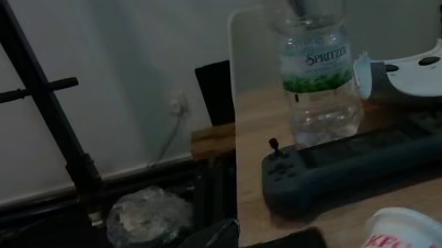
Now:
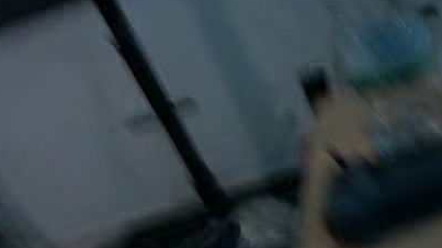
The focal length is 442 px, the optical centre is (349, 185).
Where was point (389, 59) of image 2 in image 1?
[319, 69]
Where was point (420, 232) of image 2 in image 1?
[344, 210]
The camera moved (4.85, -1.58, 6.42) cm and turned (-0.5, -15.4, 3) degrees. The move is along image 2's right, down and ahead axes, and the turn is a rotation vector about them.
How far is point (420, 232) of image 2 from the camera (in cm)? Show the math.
Match in image 1: (344, 210)
Lens distortion: small
Corrected for the turn = (344, 210) rotated by (0.5, 15.4, -3) degrees = (467, 204)
Disparity in x = 467 − 420 = 47 px
Pixels from centre = 467 − 349 = 118 px
Depth = (focal length × move right − pixels from centre × move ahead) ÷ disparity = (442 × 4.85 − 118 × 6.42) ÷ 47 = (2143.7 − 757.56) ÷ 47 = 1386.14 ÷ 47 = 29.5 cm
